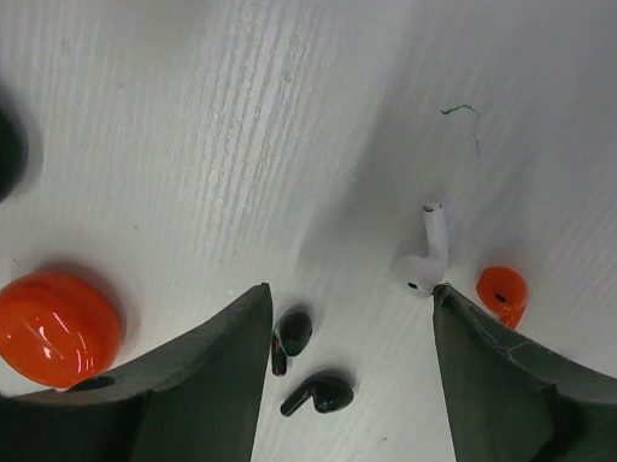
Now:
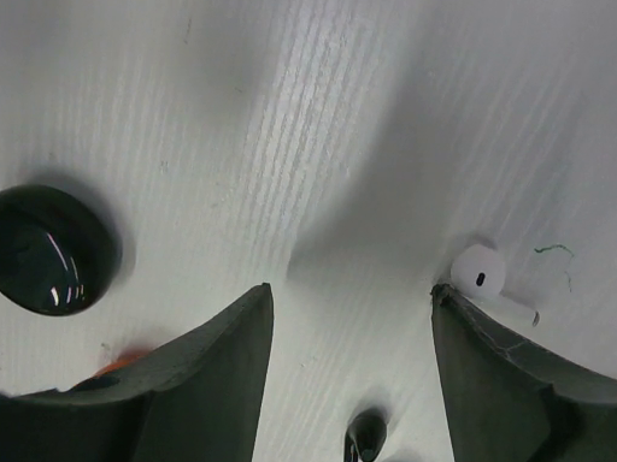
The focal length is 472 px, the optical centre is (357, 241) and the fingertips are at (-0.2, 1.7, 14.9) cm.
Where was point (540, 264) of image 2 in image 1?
[446, 129]
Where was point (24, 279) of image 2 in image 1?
out of view
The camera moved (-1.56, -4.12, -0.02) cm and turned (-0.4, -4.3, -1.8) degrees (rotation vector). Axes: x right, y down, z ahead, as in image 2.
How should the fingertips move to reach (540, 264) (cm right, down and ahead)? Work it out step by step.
Match in image 1: (446, 129)
Lens distortion: small
Corrected for the turn = (446, 129) rotated by (0.4, 4.3, 1.8) degrees = (487, 127)
Disparity in y = 127 - 264 = -137 px
Pixels from centre = 127 - 241 = -114 px
Depth = (focal length * move down - pixels from centre * move ahead) / disparity = (472 * (-4.12) - (-114) * (-0.02)) / (-137) = (-1944.64 - 2.28) / (-137) = -1946.92 / (-137) = 14.2 cm
Right of the camera = (x - centre x) * depth / focal length = (540 - 357) * 14.2 / 472 = 5.5 cm
Down from the camera = (y - centre y) * depth / focal length = (264 - 241) * 14.2 / 472 = 0.7 cm
Offset = (right, down, depth) - fingertips = (5.5, 0.7, 14.2) - (-0.2, 1.7, 14.9) = (5.7, -1.0, -0.7) cm
Between the fingers? no
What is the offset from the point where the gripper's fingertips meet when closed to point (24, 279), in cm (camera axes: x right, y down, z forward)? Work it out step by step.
Match in image 1: out of view, so can't triangulate
Depth by eye: about 16.3 cm
Right of the camera: about -11.7 cm
Down from the camera: about 1.4 cm
Offset = (right, down, depth) - fingertips = (-11.7, 1.4, 16.3) - (-0.2, 1.7, 14.9) = (-11.5, -0.3, 1.4) cm
Between the fingers? no
